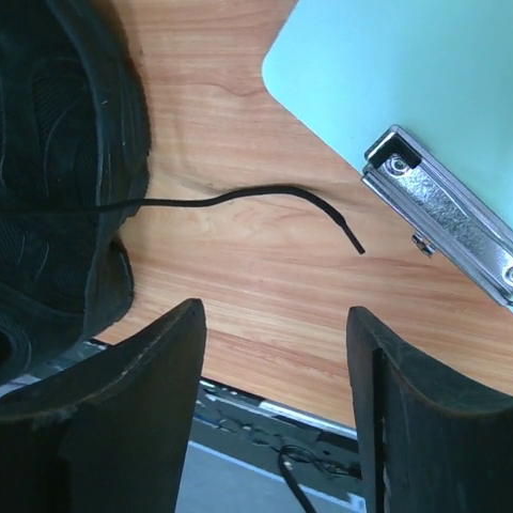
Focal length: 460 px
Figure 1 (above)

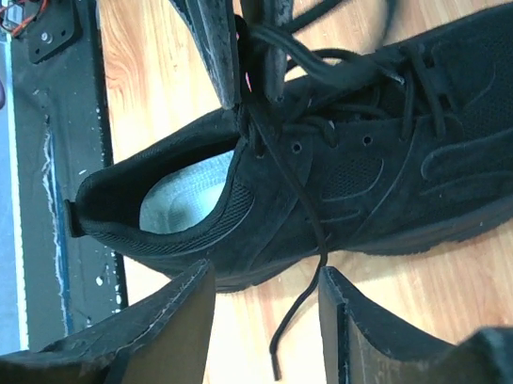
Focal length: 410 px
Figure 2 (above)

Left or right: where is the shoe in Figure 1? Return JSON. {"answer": "left"}
